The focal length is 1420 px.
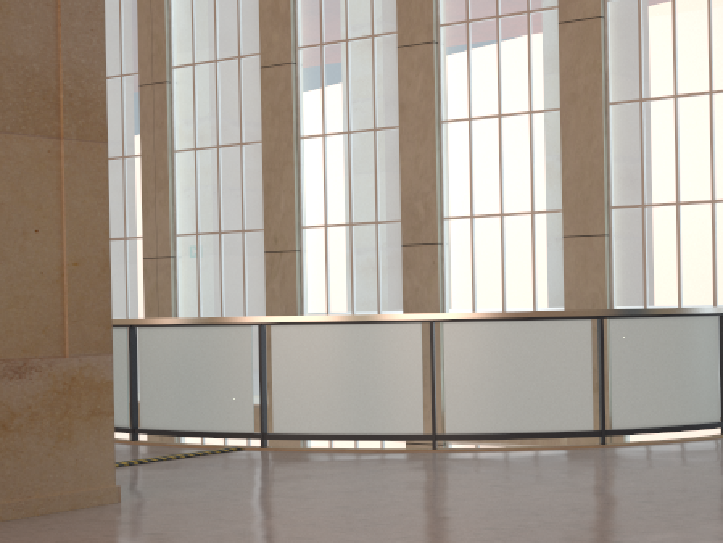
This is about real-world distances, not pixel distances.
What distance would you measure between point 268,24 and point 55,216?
14.2m

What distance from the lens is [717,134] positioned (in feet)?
71.0

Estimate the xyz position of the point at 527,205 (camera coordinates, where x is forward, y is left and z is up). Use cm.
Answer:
(2380, -279, 111)

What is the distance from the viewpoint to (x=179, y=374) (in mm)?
19934

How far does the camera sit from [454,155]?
24.7 m

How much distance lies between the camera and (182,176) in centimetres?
2889

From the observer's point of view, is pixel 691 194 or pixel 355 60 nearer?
pixel 691 194

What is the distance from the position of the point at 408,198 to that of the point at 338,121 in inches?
89.0

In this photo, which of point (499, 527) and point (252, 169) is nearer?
point (499, 527)

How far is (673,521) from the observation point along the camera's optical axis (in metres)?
11.8

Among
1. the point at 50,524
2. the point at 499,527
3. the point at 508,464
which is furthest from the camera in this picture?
the point at 508,464

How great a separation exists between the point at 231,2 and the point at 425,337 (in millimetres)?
7981

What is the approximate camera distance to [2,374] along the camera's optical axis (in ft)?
43.2

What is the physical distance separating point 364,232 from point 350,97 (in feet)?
8.18

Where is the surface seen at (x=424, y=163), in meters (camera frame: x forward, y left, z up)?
(24.95, -1.11, 1.88)

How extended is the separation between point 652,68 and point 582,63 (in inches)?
48.2

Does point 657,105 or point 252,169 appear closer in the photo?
point 657,105

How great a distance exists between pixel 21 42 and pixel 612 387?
870 cm

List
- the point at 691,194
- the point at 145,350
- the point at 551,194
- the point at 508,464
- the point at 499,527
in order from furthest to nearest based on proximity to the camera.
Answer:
the point at 551,194
the point at 691,194
the point at 145,350
the point at 508,464
the point at 499,527

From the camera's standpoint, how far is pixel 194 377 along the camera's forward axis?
19.8m

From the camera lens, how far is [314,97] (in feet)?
87.7

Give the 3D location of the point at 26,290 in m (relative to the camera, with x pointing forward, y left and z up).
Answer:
(13.46, 3.08, -0.18)

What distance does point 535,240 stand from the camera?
77.7ft
